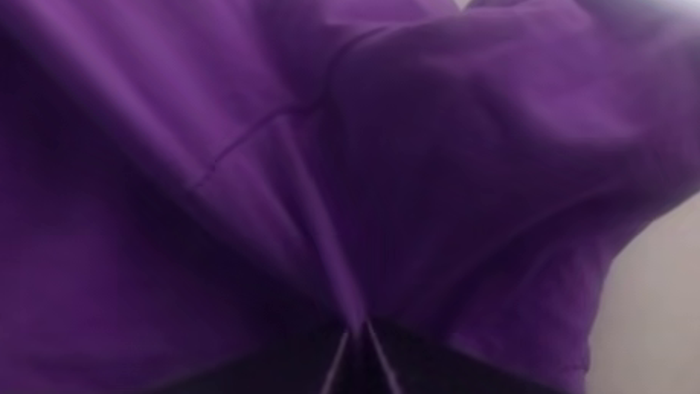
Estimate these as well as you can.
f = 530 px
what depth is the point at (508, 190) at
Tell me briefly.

Roughly 0.114 metres from the viewpoint.

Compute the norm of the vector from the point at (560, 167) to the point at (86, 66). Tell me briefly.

Straight line: 0.120 metres.

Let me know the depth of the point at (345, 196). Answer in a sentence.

The depth is 0.123 metres.

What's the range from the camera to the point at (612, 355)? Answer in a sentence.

Its depth is about 0.153 metres.

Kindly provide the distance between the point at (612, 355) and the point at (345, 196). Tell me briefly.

About 0.106 metres.

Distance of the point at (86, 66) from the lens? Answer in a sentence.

I'd estimate 0.121 metres.

